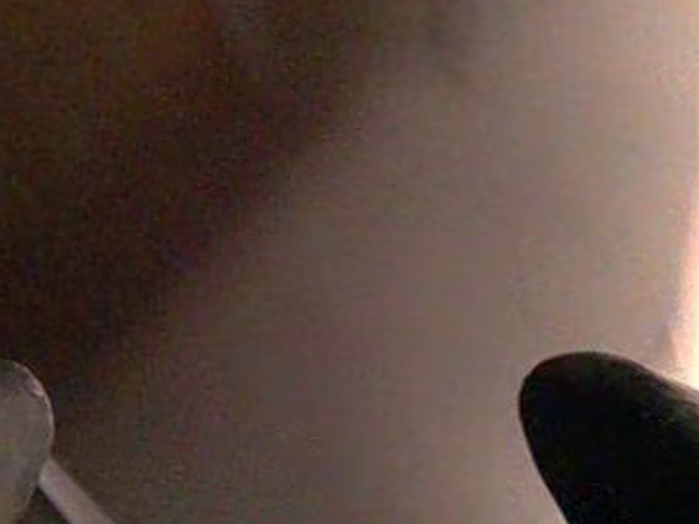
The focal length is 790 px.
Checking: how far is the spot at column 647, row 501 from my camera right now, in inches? 3.1 in
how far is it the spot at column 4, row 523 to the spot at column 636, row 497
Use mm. 67 mm
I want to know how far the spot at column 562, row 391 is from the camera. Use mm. 98 mm
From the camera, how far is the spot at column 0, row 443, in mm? 82 mm
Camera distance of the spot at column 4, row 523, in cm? 8.0 cm
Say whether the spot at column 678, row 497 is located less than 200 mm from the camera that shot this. Yes
